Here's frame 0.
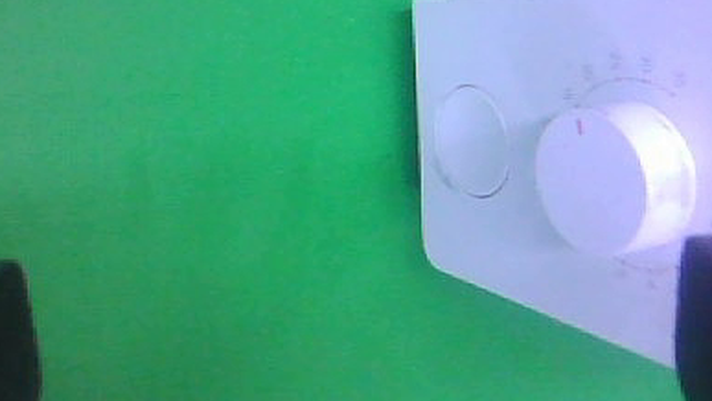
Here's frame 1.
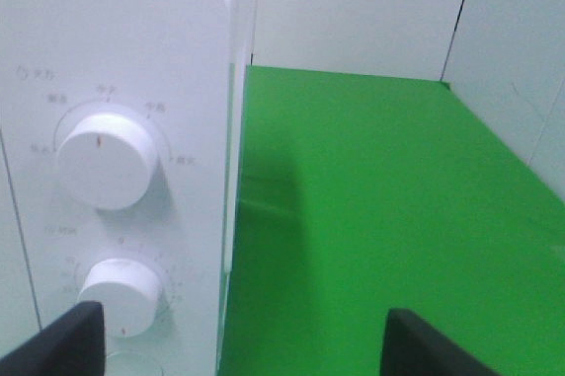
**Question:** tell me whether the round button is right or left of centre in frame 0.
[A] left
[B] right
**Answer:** [B] right

